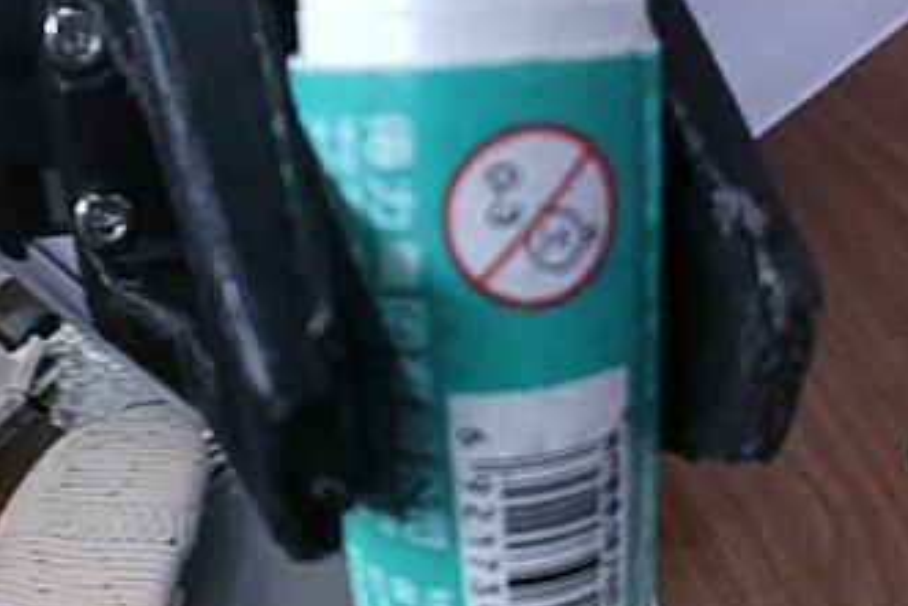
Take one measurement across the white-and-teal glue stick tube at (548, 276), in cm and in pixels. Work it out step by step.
Physical span ≈ 1.7 cm
Opposite edges: (366, 276), (656, 276)
Span in pixels = 656 - 366 = 290 px
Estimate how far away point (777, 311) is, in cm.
5.3
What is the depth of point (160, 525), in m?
0.669
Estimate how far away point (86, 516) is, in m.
0.683
